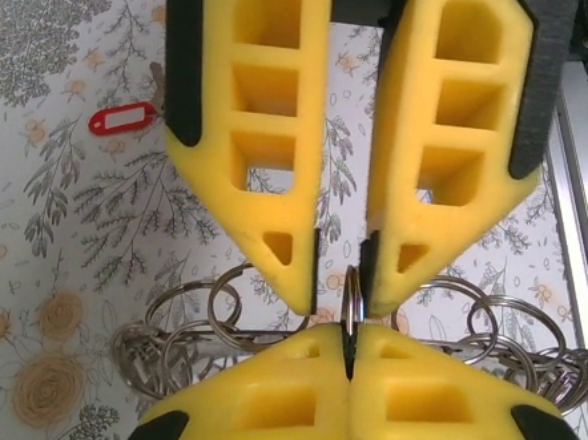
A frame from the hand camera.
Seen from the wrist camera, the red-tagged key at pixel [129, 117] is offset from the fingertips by 15.9 centimeters to the left.
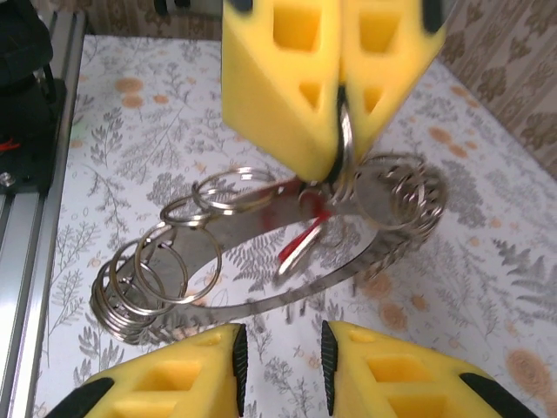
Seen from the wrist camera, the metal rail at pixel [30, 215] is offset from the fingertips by 25.4 centimeters to the left.
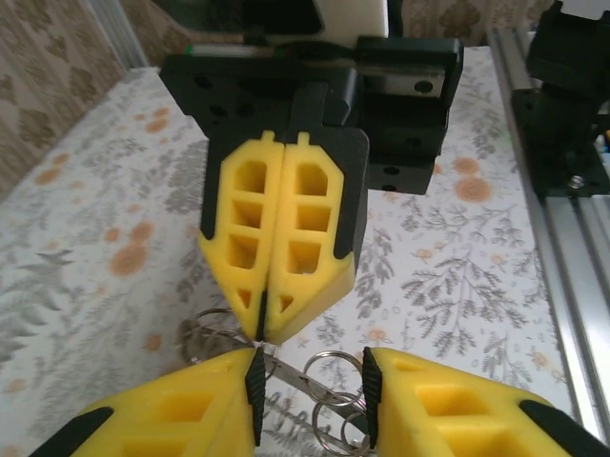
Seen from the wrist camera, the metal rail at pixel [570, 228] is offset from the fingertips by 25.7 centimeters to the right.
